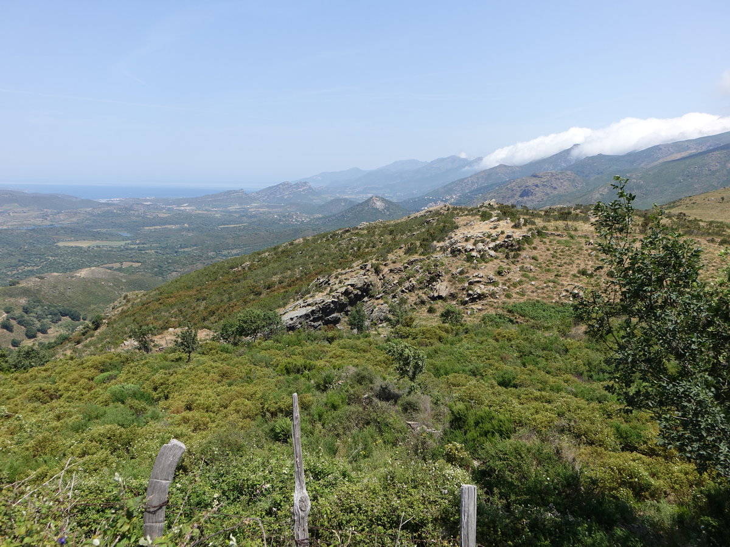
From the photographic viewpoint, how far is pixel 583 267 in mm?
23672

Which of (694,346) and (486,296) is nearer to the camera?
(694,346)

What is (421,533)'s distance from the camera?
15.7ft

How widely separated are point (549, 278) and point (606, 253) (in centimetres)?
2081

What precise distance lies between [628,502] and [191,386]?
41.5 feet

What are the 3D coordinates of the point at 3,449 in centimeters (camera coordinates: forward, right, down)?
(730, -840, 409)

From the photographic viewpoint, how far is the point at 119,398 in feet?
36.1

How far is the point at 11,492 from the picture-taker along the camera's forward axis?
165 inches

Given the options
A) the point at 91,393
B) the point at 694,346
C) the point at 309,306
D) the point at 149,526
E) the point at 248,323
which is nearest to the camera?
the point at 149,526

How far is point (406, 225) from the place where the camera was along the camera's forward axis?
47.3m

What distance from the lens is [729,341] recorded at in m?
4.24

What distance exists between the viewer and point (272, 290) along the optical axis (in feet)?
121

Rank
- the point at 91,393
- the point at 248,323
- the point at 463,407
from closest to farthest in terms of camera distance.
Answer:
the point at 463,407, the point at 91,393, the point at 248,323

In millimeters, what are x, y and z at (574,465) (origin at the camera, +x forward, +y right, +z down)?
(6164, 4109, 3775)

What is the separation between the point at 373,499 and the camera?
5.24 m

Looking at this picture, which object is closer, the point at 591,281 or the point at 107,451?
the point at 107,451

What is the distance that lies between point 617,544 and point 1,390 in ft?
64.3

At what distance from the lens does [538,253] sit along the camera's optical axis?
26281mm

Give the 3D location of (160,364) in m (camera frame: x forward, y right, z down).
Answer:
(15.04, -9.79, 4.38)

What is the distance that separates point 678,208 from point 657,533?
226ft

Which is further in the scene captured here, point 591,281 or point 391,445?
point 591,281

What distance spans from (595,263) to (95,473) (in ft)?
96.7

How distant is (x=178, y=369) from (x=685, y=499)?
16203 millimetres
